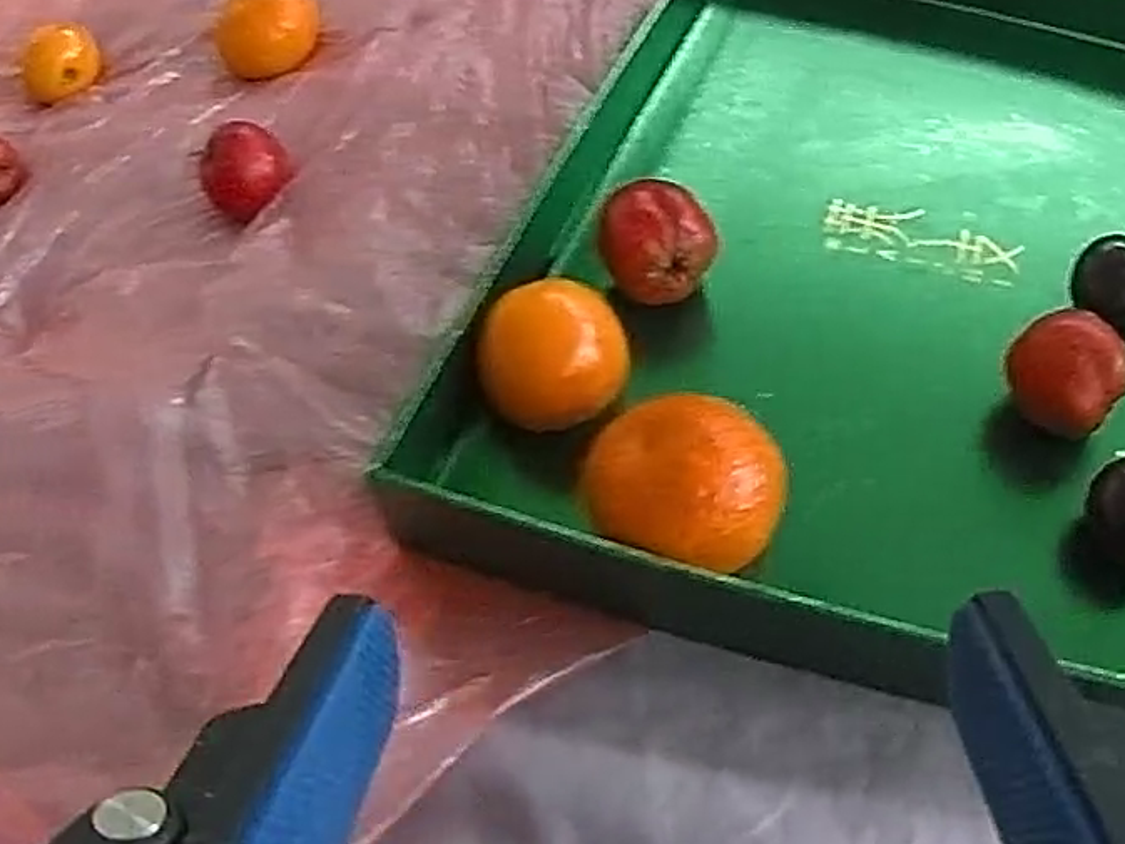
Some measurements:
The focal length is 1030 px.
- Vertical direction only, in the image: which way is the green tray at [901, 121] from the orange at [679, 475], up or down?
= up
- I need to know whether the orange at [679, 475] is narrow enough for fingers that open to 80mm. Is it? Answer yes or no.
= Yes.
- To reach the green tray at [901, 121], which way would the orange at [679, 475] need to slide across the image, right or left?
= right
- Looking at the orange at [679, 475], would the green tray at [901, 121] have to come closer to the camera or go farther from it to end up there?
= closer
